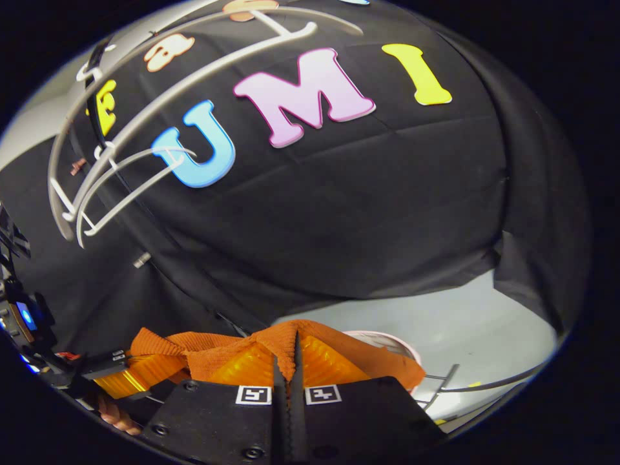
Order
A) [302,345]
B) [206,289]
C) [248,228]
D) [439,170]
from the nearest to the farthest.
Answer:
1. [302,345]
2. [439,170]
3. [248,228]
4. [206,289]

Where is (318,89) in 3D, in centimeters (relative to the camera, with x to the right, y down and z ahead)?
(3.7, -44.5, 43.8)

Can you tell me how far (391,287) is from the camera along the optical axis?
1.002m

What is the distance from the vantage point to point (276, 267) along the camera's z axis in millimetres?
907

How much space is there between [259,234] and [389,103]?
695 millimetres

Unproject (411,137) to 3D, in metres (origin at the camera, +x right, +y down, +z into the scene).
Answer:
(0.314, -0.321, 0.509)

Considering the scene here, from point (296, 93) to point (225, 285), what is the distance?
97.9 cm

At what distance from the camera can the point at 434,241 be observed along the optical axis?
76.2 cm

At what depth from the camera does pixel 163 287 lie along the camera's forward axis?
2.866 feet

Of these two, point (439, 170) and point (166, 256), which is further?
point (166, 256)

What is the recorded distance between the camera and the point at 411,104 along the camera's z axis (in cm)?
44.5

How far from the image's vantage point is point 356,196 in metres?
0.646

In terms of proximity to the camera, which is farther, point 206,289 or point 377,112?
point 206,289

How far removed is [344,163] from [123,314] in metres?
1.325

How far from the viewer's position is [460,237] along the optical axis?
0.744 meters

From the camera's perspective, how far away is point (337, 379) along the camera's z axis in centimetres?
7.7

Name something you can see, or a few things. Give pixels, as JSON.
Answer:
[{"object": "grey floor", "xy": [471, 329]}, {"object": "jacket", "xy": [381, 368]}, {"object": "hamper", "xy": [396, 342]}]

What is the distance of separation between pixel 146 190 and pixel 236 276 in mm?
617
